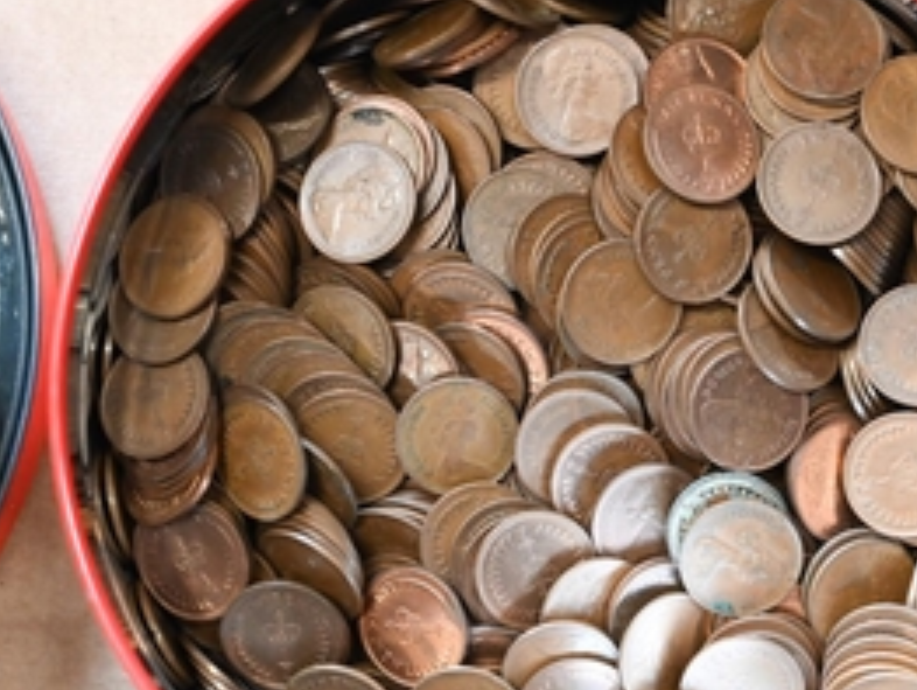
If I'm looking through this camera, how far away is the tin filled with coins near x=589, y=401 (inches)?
14.9

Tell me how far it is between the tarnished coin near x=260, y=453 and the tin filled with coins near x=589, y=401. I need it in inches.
2.0

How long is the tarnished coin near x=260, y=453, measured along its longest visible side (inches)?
0.8

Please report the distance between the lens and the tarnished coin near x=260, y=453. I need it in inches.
14.5

